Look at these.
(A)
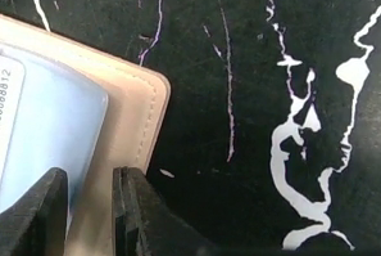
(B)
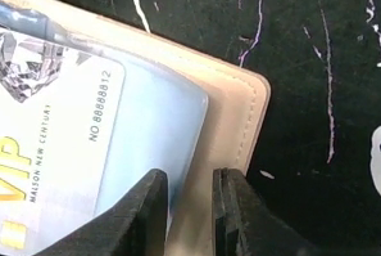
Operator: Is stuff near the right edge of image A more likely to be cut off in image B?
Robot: yes
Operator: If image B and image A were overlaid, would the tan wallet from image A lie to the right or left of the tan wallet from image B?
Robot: left
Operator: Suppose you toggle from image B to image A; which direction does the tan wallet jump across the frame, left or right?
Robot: left
